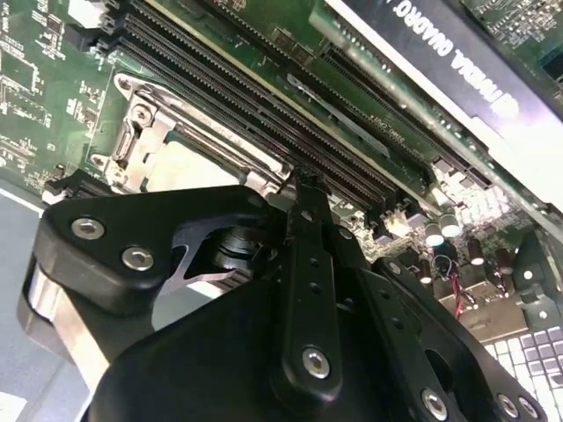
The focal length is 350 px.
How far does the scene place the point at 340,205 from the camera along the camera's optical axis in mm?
178

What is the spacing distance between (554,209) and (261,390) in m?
0.071

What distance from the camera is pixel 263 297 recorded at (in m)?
0.081

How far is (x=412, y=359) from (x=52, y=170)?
0.212 meters

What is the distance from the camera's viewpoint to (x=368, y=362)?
7.6 centimetres

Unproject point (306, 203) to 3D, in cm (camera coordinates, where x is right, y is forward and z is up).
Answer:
(1.0, 12.8, 0.2)

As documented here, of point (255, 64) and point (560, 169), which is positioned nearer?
point (560, 169)

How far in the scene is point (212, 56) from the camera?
0.132m

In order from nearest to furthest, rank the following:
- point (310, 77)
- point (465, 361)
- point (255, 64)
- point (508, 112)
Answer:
point (508, 112) < point (465, 361) < point (255, 64) < point (310, 77)

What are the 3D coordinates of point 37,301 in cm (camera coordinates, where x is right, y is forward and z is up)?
(-5.2, 7.4, -2.0)

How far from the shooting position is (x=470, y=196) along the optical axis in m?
0.159

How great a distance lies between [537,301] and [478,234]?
0.039m

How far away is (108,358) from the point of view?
6.1 cm

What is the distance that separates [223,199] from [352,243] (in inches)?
1.82

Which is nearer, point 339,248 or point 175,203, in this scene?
point 175,203

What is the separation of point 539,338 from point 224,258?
150 millimetres

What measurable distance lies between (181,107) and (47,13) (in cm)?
6.1

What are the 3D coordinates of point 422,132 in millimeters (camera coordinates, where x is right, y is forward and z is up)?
(54, 130, 29)

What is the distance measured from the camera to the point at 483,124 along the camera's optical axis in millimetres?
63

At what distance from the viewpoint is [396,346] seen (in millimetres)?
73

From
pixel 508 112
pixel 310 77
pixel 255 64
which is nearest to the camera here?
pixel 508 112

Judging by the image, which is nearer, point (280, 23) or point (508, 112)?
point (508, 112)

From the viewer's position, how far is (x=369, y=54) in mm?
58
